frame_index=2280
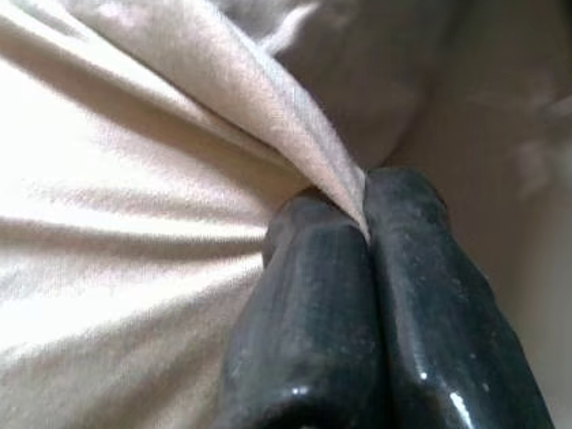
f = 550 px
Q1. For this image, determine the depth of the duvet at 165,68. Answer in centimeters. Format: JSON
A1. {"result_cm": 10}

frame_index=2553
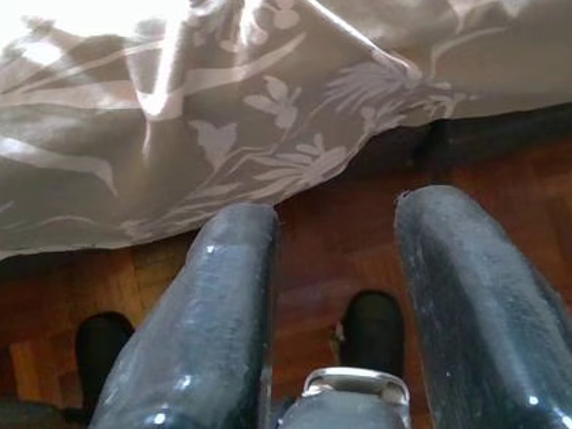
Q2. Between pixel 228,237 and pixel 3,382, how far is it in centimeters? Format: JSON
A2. {"result_cm": 79}

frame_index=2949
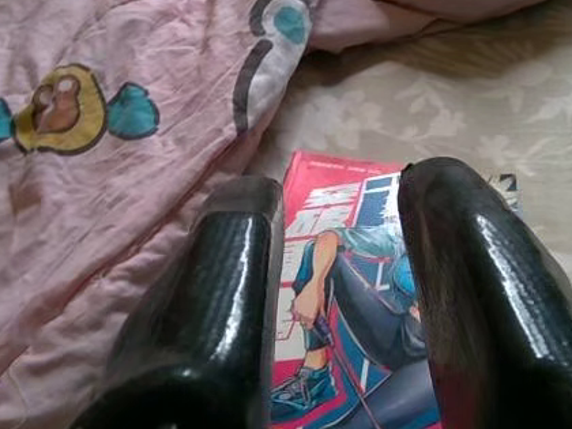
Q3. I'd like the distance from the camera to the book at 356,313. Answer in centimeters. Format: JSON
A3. {"result_cm": 28}

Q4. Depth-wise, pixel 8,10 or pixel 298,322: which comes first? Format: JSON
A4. {"result": "pixel 298,322"}

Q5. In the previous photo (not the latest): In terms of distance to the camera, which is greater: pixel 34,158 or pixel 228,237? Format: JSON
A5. {"result": "pixel 34,158"}

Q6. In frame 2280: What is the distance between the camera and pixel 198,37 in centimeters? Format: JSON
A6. {"result_cm": 10}

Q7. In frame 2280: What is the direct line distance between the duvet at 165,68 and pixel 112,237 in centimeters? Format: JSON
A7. {"result_cm": 3}

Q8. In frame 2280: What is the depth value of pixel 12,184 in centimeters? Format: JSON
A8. {"result_cm": 10}

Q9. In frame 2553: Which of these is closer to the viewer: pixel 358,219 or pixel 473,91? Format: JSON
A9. {"result": "pixel 473,91"}

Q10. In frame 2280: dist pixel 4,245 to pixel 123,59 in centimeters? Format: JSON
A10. {"result_cm": 4}

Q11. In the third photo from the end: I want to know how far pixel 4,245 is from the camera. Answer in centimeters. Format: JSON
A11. {"result_cm": 10}

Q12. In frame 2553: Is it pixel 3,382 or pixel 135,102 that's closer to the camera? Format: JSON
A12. {"result": "pixel 135,102"}

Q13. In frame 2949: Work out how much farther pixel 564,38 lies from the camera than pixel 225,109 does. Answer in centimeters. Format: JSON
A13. {"result_cm": 10}

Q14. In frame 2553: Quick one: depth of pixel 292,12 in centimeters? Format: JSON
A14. {"result_cm": 28}

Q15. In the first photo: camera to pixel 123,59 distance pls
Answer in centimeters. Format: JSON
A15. {"result_cm": 10}

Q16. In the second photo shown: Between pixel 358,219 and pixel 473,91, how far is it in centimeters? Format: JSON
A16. {"result_cm": 36}

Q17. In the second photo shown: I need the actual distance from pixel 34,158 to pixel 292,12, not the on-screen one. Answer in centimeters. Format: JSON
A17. {"result_cm": 17}

